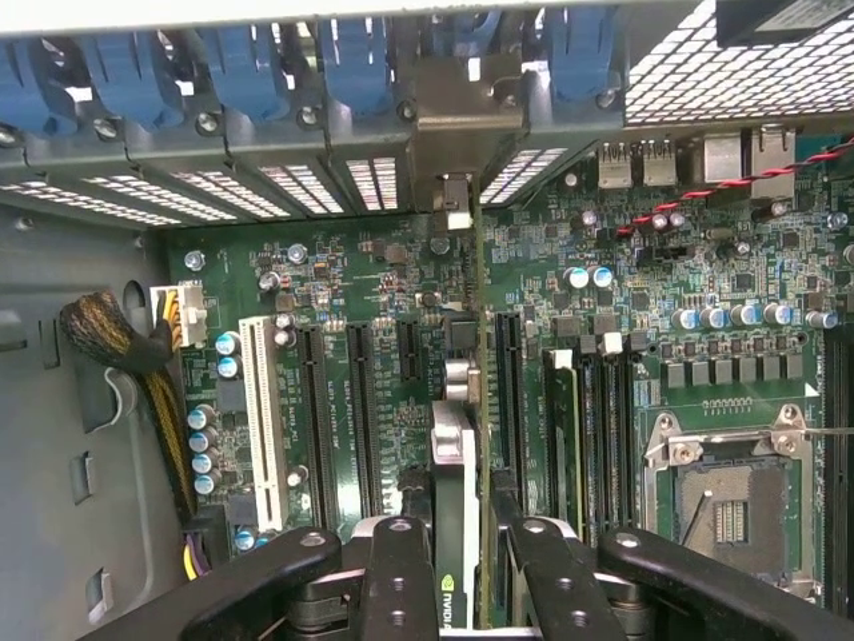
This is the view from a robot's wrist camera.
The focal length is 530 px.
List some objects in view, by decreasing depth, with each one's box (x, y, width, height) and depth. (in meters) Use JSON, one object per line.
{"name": "green motherboard", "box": [168, 160, 686, 441], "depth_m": 0.221}
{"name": "black cable bundle", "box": [60, 291, 136, 232], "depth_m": 0.148}

